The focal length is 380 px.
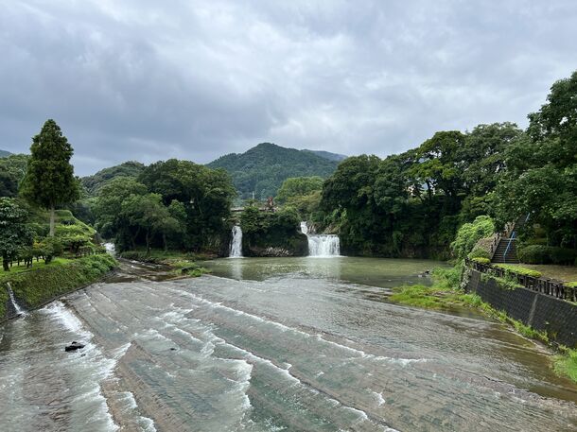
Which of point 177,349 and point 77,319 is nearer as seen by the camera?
point 177,349

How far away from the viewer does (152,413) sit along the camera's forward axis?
8719mm

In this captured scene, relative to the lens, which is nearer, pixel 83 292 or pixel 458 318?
pixel 458 318

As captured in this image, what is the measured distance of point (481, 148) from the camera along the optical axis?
143 feet

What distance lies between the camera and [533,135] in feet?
66.7

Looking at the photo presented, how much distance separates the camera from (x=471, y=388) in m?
9.40

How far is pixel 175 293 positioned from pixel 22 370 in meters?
12.7

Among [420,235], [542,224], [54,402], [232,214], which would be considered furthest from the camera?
[232,214]

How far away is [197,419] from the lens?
8.40 meters

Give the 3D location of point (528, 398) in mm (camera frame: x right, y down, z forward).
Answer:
(5521, 4204, 8805)

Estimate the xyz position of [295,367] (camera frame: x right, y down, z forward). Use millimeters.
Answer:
(207, 4422, 11172)

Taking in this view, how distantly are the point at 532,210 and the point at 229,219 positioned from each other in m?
48.0

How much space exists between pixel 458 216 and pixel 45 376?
146 ft

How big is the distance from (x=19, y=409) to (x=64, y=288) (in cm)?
1764

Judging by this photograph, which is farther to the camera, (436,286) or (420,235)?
(420,235)

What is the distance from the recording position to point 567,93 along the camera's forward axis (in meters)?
18.0

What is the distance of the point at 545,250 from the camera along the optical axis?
20172 mm

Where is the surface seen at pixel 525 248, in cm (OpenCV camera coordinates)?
(1313, 178, 2119)

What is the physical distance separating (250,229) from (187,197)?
1153 cm

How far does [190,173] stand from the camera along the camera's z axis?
57094mm

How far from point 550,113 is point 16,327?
2657 centimetres

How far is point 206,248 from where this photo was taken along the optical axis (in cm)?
5709

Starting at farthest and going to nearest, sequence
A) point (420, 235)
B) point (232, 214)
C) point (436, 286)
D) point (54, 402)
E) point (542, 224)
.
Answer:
point (232, 214) > point (420, 235) > point (436, 286) > point (542, 224) > point (54, 402)
